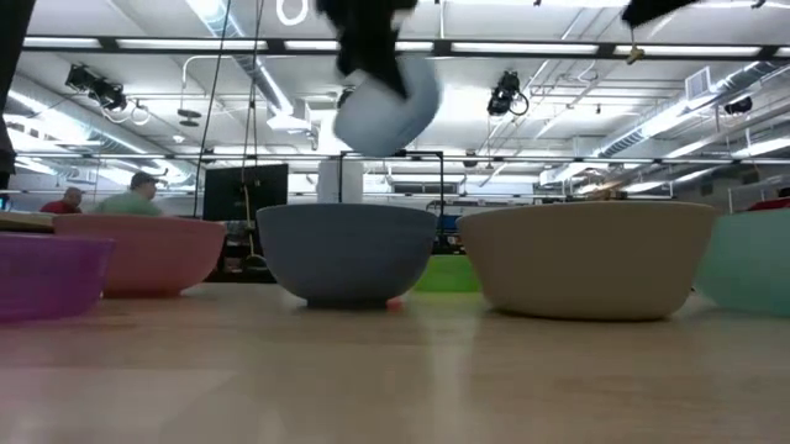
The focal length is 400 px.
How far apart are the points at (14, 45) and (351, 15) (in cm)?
34.4
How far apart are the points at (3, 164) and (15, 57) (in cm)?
11.1
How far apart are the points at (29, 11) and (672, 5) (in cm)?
66.9
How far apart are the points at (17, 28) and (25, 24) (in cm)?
1.1
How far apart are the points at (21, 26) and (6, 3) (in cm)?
2.4
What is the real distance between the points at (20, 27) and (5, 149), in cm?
12.6
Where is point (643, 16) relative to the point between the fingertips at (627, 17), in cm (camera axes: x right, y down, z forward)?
1.6, 0.0, -0.3
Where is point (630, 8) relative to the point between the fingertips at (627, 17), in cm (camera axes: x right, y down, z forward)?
-0.7, -0.2, -1.6
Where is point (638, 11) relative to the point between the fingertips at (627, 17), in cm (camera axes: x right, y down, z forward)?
-0.1, 0.5, -2.2
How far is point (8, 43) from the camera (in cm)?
40.0
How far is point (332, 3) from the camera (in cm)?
43.3
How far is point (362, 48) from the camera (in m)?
0.427
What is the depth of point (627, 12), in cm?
42.8
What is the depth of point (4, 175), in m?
0.405
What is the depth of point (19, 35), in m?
0.410
